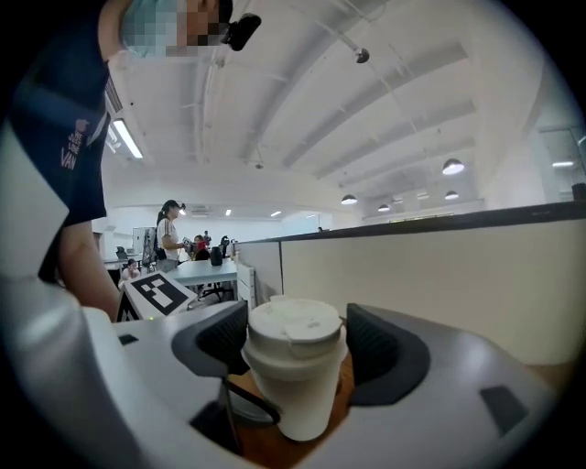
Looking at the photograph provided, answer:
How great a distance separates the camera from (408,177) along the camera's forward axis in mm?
4069

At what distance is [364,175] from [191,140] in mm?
5403

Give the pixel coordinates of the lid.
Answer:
(294, 323)

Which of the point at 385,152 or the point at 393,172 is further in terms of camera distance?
the point at 393,172

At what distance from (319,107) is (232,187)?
10.240ft

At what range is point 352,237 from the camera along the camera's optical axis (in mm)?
380

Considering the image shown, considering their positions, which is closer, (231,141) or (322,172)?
(231,141)

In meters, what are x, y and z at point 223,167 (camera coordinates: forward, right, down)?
(3.649, -2.143, -2.048)

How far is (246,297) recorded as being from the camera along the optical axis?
773mm

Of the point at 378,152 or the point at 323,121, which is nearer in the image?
the point at 323,121

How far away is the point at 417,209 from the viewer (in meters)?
4.13

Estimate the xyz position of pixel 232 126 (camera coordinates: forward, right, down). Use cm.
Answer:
(245.0, -139.8, -240.6)

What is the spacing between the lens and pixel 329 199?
5243 millimetres

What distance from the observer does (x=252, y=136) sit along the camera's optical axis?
9.448 ft

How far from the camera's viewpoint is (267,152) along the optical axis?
3582 mm

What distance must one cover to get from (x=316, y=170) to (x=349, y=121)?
7.306 ft

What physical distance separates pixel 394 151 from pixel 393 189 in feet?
6.51

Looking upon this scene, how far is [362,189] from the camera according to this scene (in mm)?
5337
